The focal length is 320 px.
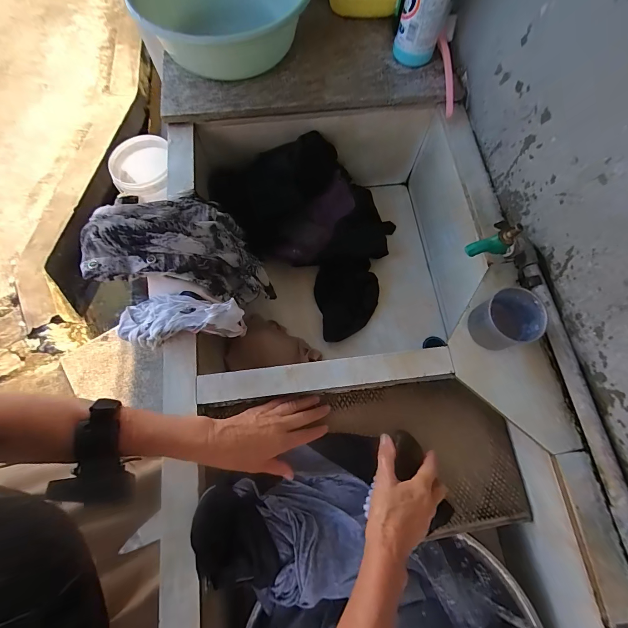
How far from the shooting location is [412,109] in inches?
23.37

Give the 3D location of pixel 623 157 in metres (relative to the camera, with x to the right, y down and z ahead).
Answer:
(0.310, -0.156, 0.322)

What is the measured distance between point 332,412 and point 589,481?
32.5 cm

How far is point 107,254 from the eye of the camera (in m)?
0.43

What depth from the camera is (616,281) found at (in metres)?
0.34

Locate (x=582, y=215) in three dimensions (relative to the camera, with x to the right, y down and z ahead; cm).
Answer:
(31.5, -11.5, 37.7)

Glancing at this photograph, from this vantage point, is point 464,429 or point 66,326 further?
point 66,326

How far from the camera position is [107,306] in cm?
141.2

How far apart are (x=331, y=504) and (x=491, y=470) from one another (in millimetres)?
245

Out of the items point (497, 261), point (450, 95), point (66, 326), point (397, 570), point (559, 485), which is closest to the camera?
point (397, 570)

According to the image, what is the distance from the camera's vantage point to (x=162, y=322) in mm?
422

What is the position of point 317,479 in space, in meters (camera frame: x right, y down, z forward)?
(0.005, 0.223, 0.433)

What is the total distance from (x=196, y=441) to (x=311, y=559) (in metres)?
0.20

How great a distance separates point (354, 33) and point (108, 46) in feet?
6.77

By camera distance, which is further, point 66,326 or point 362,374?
point 66,326

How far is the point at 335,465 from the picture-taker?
1.443ft

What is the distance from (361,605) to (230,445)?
0.638 feet

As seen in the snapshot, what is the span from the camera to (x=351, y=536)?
41.3 centimetres

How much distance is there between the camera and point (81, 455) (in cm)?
32.1

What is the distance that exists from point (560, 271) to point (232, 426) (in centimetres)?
45.8

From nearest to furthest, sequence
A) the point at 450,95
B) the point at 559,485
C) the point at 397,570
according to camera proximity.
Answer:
the point at 397,570, the point at 559,485, the point at 450,95

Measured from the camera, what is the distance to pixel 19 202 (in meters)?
1.45

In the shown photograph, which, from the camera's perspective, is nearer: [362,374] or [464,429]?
[362,374]
